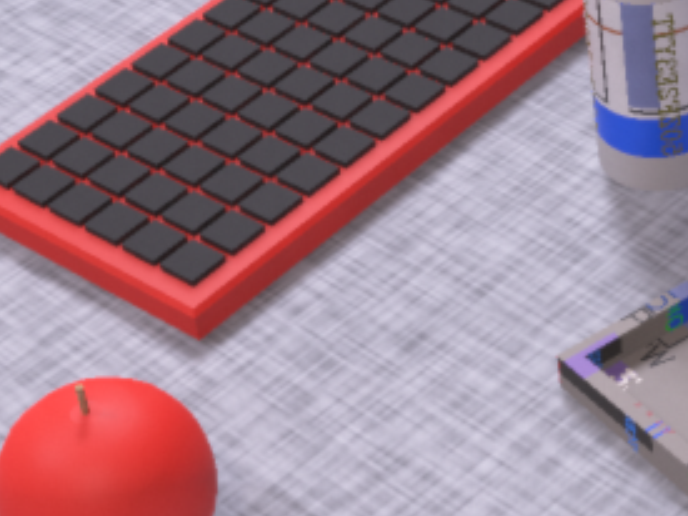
(1) What's the z-distance of the point at (281, 121) from the camera?
Solution: 36.4 inches
(2) What's the z-distance of the keyboard at (396, 16) from the camera?
Solution: 37.9 inches
(3) What's the z-distance of the point at (58, 369) from the camera?
Solution: 33.9 inches
